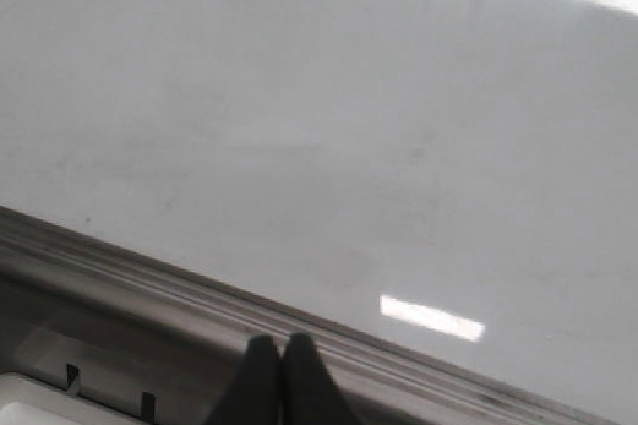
Aiming the tool tip at the white tray at (23, 418) without moving forward requires 13.0cm left and 13.2cm down.
Relative to the camera, the white tray at (23, 418) sits at a depth of 30.5cm.
